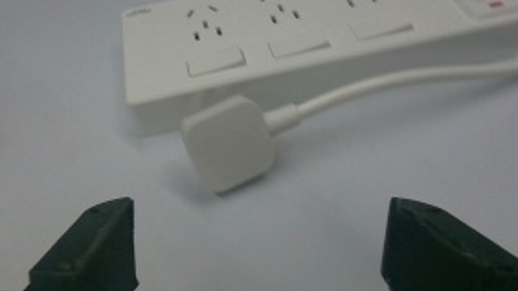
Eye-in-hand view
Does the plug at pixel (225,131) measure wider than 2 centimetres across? Yes.
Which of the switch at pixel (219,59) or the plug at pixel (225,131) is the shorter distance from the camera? plug
